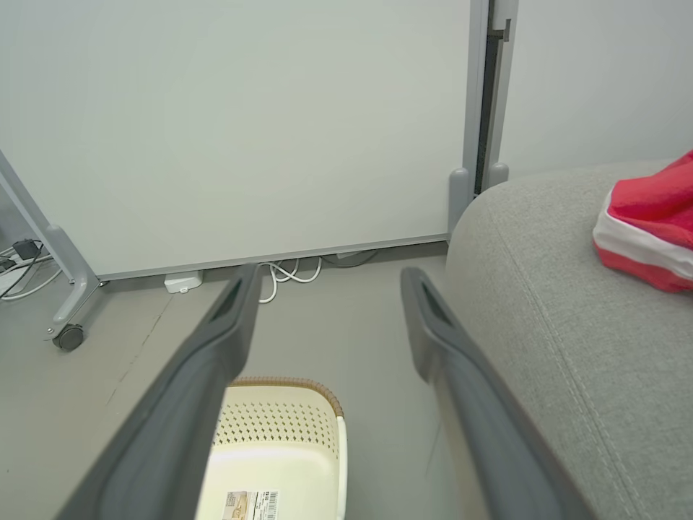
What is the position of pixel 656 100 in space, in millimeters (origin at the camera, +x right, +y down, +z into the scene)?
(589, -303, 658)

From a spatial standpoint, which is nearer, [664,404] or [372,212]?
[664,404]

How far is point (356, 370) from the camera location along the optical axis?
0.678 m

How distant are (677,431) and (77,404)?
914 mm

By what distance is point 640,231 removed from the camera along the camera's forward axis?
26.3 cm

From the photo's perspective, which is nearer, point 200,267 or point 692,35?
point 692,35

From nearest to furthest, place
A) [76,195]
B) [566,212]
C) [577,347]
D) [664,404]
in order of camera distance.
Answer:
[664,404] < [577,347] < [566,212] < [76,195]

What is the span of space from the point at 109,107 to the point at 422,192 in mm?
655

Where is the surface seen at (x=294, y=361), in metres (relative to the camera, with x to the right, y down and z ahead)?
(-0.106, 0.206, 0.713)

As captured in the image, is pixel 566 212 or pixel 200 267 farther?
pixel 200 267

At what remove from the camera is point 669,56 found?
23.92 inches

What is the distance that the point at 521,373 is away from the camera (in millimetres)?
294

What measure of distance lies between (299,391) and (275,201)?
440mm

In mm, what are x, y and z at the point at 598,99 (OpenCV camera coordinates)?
(473, -303, 659)

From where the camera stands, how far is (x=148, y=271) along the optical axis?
0.906m

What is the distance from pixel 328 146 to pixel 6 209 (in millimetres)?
1896

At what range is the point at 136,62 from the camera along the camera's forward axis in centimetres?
60.6

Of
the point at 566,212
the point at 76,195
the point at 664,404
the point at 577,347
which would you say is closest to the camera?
the point at 664,404

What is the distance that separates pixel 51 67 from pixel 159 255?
442mm

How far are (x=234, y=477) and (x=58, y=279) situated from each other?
951mm

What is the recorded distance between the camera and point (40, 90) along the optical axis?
62.7 cm

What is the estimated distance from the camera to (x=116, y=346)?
804mm

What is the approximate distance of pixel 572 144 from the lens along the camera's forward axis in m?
0.714
